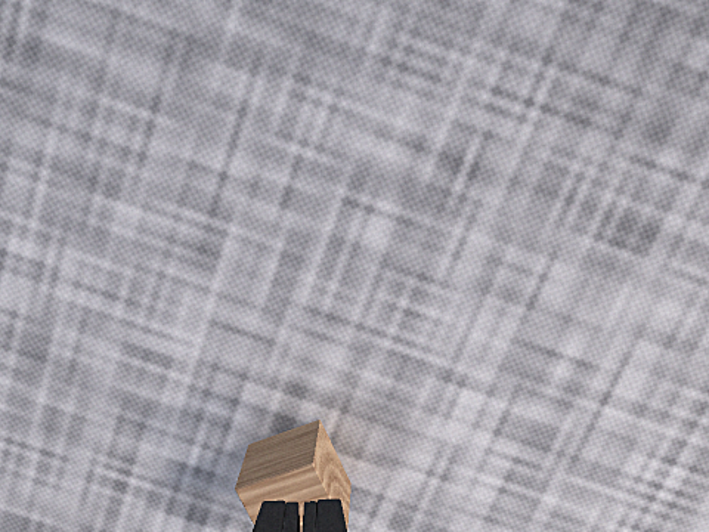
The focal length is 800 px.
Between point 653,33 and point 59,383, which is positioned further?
point 59,383

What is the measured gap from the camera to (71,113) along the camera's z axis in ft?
0.841

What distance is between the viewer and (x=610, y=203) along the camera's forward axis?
259mm

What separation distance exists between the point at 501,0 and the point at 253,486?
0.571 ft

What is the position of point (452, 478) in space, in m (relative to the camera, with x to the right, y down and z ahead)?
(0.036, 0.078, 0.294)

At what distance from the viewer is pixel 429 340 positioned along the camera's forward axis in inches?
10.91

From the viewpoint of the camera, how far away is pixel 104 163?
0.261 meters

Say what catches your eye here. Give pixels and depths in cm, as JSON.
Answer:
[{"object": "cube", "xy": [293, 470], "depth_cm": 26.3}]

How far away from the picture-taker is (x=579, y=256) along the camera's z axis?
26.5 centimetres

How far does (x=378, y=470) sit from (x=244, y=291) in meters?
0.084

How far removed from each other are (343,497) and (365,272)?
0.080 m

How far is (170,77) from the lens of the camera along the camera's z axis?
25.1 centimetres

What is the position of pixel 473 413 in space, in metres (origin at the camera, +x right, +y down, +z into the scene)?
(0.042, 0.053, 0.285)

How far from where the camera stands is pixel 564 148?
0.254 meters

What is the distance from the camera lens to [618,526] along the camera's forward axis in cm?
29.8

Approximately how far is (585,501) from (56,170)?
0.222 metres

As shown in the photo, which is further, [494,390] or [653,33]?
[494,390]
